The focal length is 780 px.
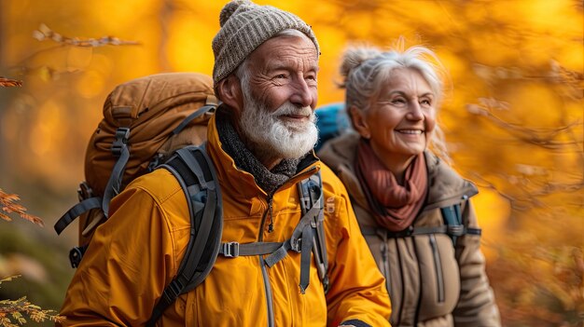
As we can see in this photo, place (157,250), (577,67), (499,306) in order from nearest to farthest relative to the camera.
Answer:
(157,250) → (577,67) → (499,306)

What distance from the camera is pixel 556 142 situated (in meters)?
6.34

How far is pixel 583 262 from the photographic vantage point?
20.8 feet

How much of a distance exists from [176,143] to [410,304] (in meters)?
1.49

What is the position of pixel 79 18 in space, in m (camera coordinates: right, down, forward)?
(-2.06, -1.41, 7.57)

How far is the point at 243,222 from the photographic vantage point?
296cm

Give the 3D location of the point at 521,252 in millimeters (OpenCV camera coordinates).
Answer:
(2091, 818, 7117)

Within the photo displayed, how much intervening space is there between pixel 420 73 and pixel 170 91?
1390 millimetres

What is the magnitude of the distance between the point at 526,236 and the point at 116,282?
5099mm

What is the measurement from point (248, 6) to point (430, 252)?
1.60m

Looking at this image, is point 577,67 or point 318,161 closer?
point 318,161

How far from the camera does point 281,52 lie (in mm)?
3020

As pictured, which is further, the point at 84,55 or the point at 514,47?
the point at 84,55

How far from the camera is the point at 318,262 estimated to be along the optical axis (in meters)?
3.13

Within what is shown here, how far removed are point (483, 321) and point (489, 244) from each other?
3.37 m

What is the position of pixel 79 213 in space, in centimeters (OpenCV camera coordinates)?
(-91, 22, 334)

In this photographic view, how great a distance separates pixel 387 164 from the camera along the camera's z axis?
4.09m

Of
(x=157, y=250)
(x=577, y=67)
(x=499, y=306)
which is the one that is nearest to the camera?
(x=157, y=250)

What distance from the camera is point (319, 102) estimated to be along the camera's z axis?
8133 millimetres

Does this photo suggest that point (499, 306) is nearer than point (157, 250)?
No

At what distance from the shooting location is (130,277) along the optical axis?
2783mm

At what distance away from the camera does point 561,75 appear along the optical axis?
6.15 metres

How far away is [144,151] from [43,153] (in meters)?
5.80
